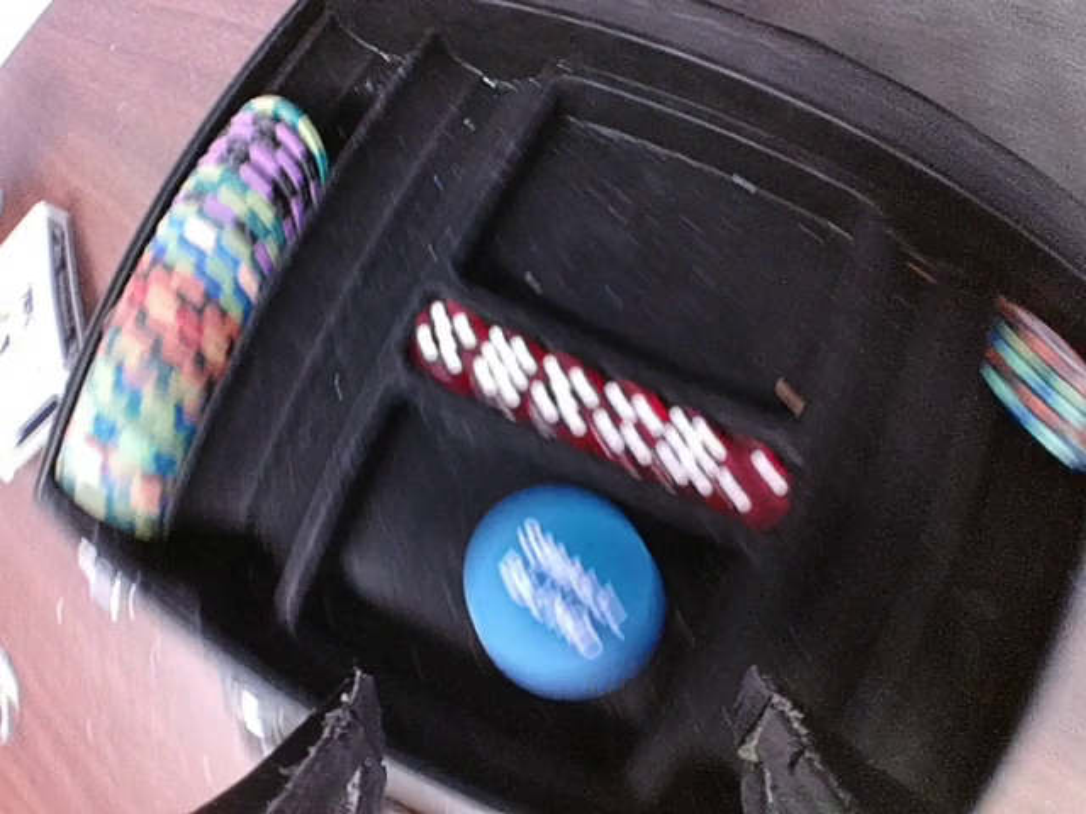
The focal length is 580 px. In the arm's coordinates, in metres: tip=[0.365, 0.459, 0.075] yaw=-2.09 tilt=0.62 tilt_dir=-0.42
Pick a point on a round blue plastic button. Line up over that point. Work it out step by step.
Round blue plastic button: pixel (564, 589)
Where the gripper would land: (572, 658)
Offset right in the picture: about -0.002 m
Offset up in the picture: about 0.017 m
Picture right, in the arm's axes = (cos(yaw), sin(yaw)) = (cos(-2.09), sin(-2.09)) = (-0.496, -0.868)
Picture up, in the arm's axes = (-sin(yaw), cos(yaw)) = (0.868, -0.496)
Move = offset right * picture right + offset up * picture up = -0.002 * (-0.496, -0.868) + 0.017 * (0.868, -0.496) = (0.016, -0.007) m
Target = tip + move = (0.365, 0.459) + (0.016, -0.007) = (0.381, 0.452) m
Length of the move = sqrt(0.016^2 + (-0.007)^2) = 0.017 m
Lined up to begin with (within 0.02 m)? 0.017 < 0.02, so yes
